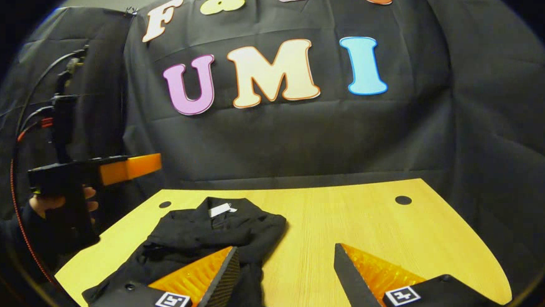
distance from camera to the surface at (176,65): 0.86 meters
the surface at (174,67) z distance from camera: 0.87 meters
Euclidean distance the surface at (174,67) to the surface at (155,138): 0.43 meters
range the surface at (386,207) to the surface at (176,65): 1.11 meters
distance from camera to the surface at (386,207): 0.49 meters
